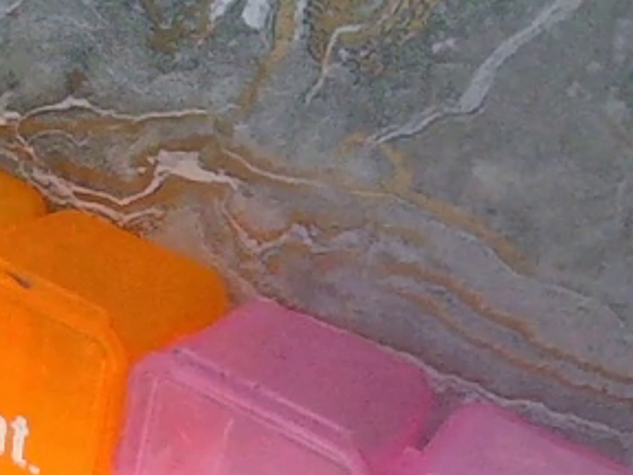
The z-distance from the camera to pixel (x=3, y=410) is 10.1 cm.
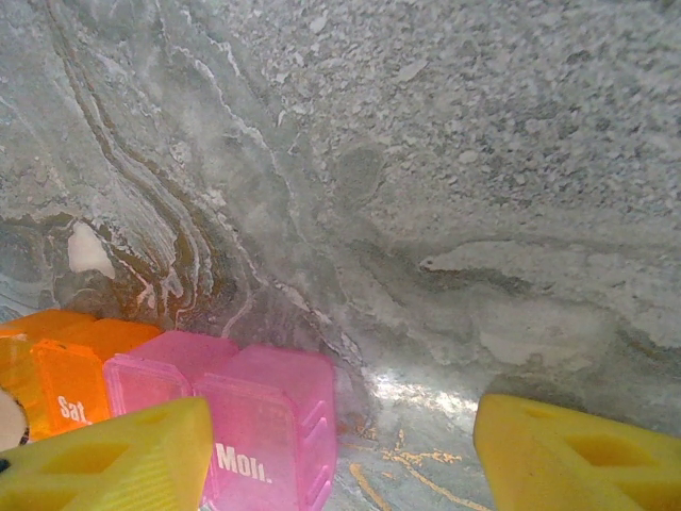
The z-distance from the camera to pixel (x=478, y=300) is 8.8 cm.
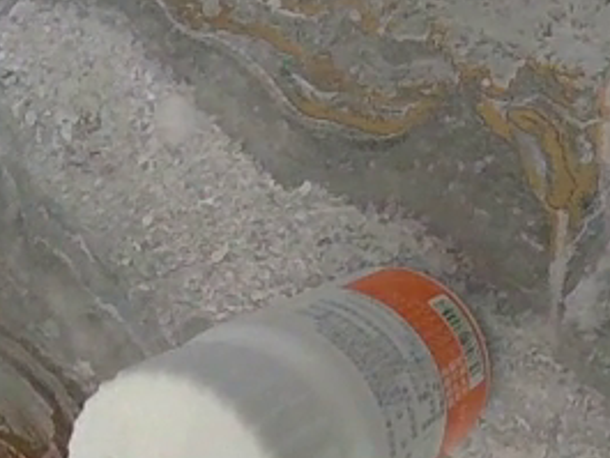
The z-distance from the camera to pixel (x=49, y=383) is 25.7 cm.
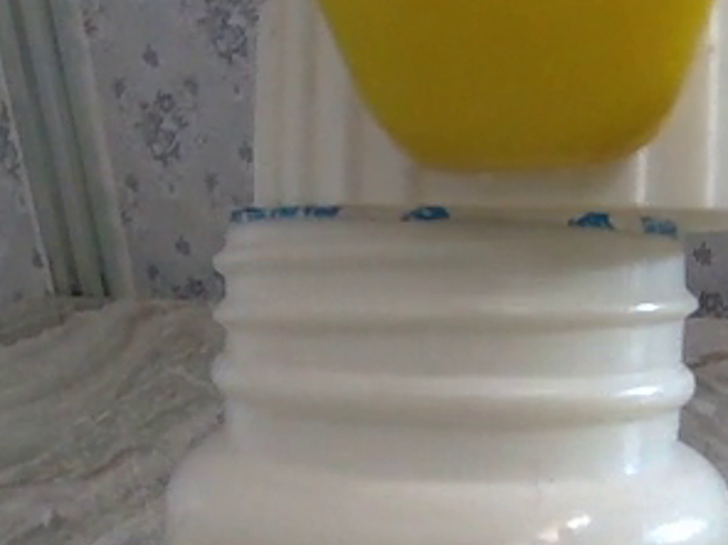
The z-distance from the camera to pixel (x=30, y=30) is 64.1 cm.
